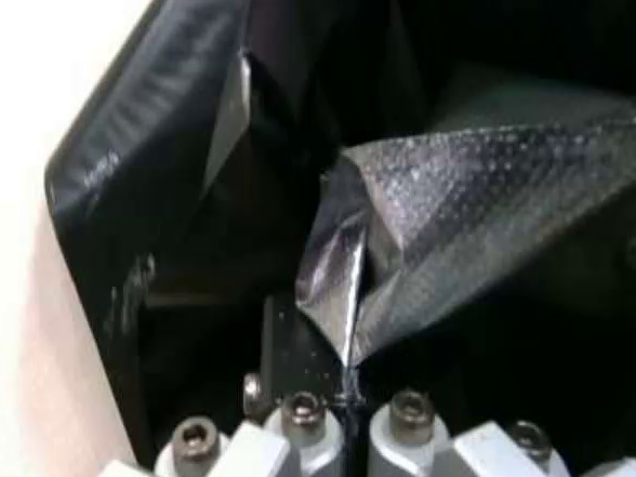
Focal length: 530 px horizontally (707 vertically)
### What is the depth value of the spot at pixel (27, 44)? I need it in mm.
Approximately 182 millimetres.

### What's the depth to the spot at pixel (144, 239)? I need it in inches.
About 6.3 inches from the camera.

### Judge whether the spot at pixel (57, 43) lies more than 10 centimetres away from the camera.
Yes.

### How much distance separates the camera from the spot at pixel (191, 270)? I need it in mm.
162 millimetres from the camera.

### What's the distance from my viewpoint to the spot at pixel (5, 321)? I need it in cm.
Depth: 17.8 centimetres.

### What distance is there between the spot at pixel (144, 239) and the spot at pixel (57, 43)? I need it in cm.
Looks like 7.1 centimetres.

